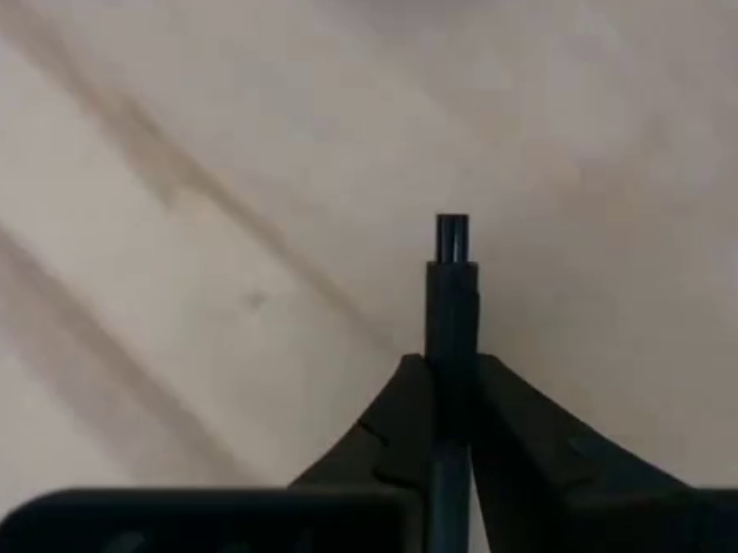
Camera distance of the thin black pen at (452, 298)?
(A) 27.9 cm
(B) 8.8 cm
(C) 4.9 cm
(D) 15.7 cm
B
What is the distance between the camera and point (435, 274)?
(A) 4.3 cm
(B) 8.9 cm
B
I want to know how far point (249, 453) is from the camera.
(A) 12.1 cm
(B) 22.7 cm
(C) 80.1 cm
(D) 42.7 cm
A
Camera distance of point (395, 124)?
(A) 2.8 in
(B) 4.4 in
B
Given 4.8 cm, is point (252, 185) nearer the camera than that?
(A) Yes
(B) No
B
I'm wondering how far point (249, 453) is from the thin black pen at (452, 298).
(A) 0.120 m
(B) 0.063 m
B
